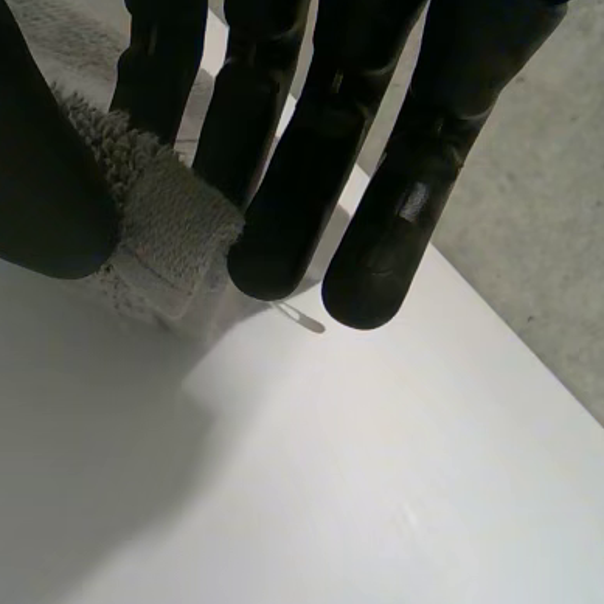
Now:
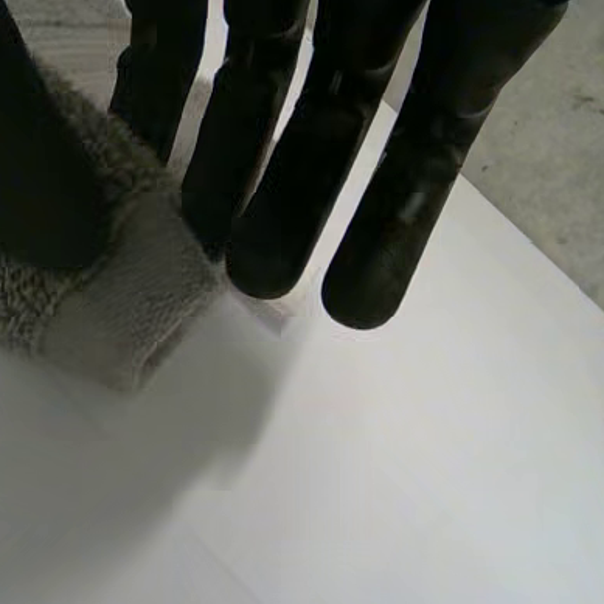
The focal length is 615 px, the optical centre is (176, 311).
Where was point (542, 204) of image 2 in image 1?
[591, 363]
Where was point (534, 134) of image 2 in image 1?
[586, 291]
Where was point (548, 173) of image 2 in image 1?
[600, 332]
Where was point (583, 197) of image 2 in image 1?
out of view
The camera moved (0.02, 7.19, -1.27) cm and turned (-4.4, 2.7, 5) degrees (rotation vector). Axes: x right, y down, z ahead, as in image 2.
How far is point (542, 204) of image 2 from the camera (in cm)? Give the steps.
Match in image 1: (591, 363)
Lens distortion: too large to triangulate
Depth ≈ 55.2 cm
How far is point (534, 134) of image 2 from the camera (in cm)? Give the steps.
Match in image 1: (586, 291)
Lens distortion: too large to triangulate
Depth ≈ 53.6 cm
